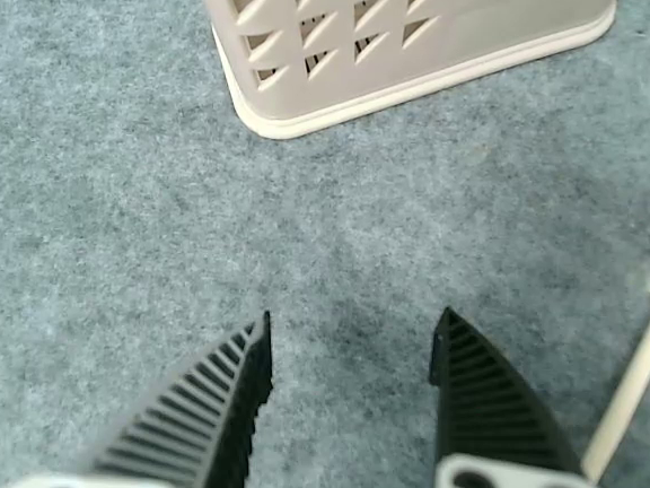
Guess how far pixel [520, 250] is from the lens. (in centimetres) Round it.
16 cm
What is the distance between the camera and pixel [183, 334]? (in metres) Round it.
0.16 m
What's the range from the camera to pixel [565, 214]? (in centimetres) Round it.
16 cm
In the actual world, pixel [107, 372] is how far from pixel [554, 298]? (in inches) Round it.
5 in
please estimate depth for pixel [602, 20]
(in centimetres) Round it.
18 cm
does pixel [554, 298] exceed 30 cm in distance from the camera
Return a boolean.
False
